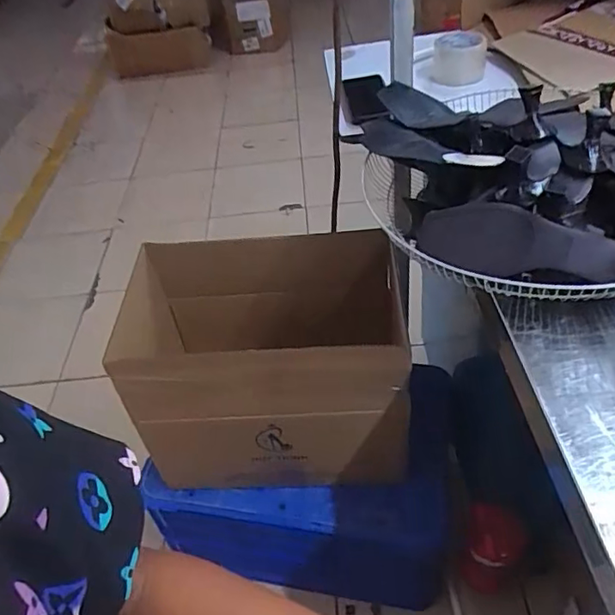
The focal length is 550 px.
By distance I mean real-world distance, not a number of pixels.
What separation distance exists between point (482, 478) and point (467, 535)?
0.356 ft

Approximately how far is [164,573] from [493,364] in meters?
0.845

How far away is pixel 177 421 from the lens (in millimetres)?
882

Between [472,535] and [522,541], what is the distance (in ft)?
0.297

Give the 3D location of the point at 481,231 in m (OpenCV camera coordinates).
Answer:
(0.181, -0.079, 0.573)

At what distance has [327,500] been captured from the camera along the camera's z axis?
3.315 feet

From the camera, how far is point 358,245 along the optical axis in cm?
97.7

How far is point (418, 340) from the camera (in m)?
1.583

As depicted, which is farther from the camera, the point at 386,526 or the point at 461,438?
the point at 461,438

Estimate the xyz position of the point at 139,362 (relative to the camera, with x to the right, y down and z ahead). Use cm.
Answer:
(-24.5, 8.1, 80.4)

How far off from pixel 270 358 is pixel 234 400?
4.26 inches

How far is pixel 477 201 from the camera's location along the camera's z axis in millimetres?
584

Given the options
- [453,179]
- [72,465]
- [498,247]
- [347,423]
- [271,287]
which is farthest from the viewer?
[271,287]

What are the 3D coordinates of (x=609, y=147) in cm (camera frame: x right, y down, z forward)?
(30.7, -16.3, 56.0)

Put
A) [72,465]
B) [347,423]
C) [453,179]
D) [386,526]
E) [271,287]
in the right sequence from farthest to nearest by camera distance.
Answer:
[271,287], [386,526], [347,423], [453,179], [72,465]

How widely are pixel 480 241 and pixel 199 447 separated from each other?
1.976ft

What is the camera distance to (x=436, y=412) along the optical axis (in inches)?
45.67

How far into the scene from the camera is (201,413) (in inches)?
34.14

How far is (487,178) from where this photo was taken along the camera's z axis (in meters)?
0.604

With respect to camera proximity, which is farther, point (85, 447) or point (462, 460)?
point (462, 460)

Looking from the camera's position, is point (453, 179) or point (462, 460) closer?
point (453, 179)

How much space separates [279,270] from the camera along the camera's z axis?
103.3 cm

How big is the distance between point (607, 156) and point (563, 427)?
10.60 inches
